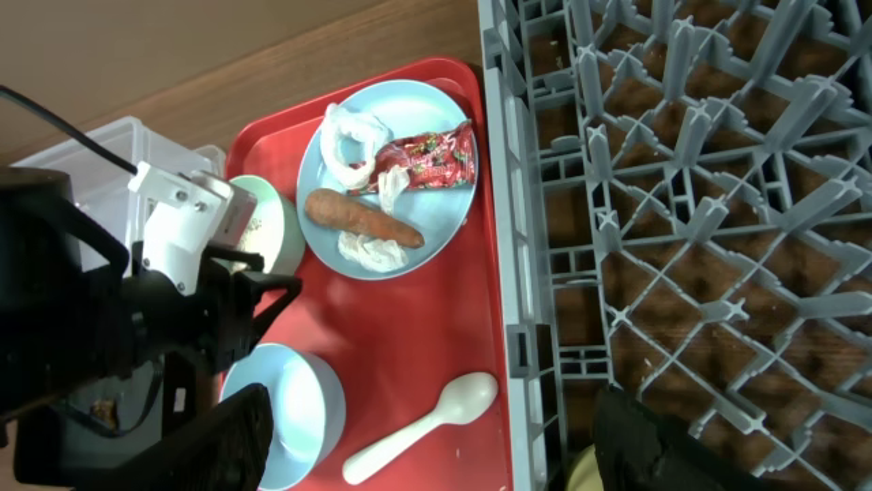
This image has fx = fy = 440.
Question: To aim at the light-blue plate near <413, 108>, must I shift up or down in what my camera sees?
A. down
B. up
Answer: B

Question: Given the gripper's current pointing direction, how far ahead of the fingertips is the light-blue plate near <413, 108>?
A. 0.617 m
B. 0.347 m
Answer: B

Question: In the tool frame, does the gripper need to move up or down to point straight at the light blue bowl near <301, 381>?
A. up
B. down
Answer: B

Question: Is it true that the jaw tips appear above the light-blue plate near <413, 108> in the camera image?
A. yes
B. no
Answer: B

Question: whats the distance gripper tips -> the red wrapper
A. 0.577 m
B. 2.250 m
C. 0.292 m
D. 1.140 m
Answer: C

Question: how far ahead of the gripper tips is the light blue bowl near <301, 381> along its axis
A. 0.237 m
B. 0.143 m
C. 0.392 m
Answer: A

